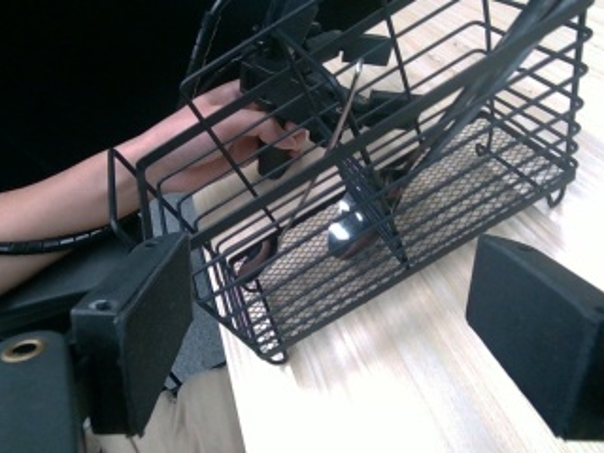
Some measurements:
The depth of the surface at (542, 244) is 23.8 centimetres.
The depth at the metal spoon at (348, 227) is 25.4 centimetres.
The surface at (25, 208) lies at roughly 31.7 centimetres from the camera.
Measured from the camera, the surface at (467, 33) is 38.0 centimetres away.
The surface at (150, 21) is at a depth of 95.3 centimetres.
The depth at the surface at (187, 185) is 32.7 centimetres.
The direct distance between the metal spoon at (348, 227) and the surface at (467, 33) works out to 25.1 centimetres.
Looking through the camera, the surface at (476, 355) is about 21.7 centimetres away.
